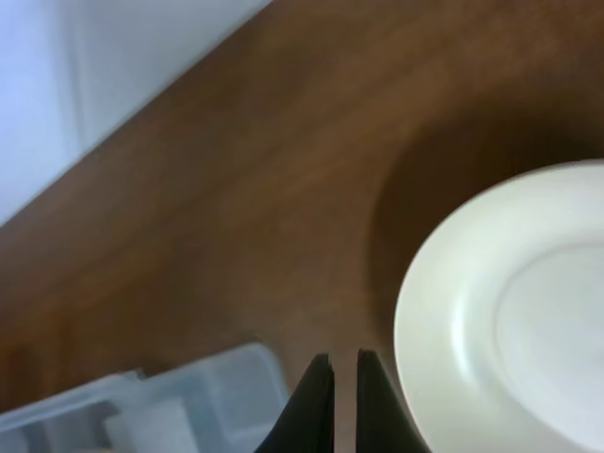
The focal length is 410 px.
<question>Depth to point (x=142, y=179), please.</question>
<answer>Estimated at 41.0 cm.</answer>
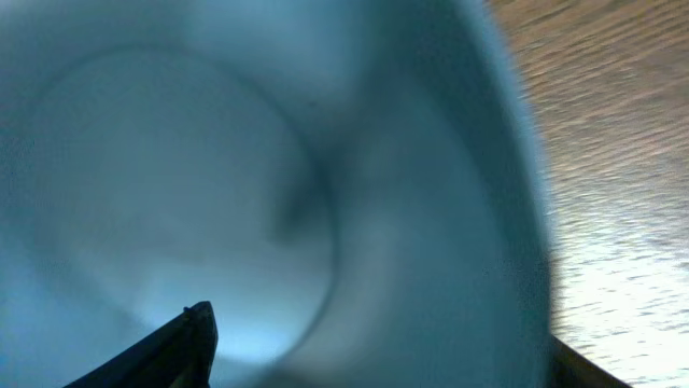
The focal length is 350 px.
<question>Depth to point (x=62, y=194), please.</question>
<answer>Estimated at 12.2 cm.</answer>
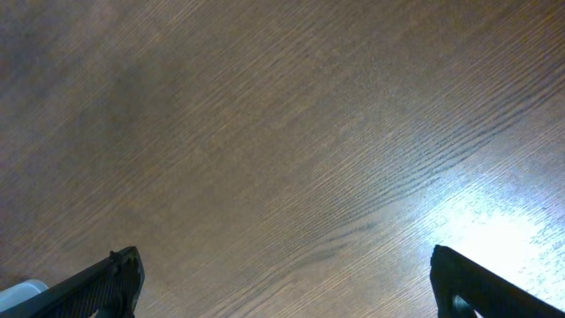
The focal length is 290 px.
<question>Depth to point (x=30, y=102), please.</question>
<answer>Estimated at 29.6 cm.</answer>
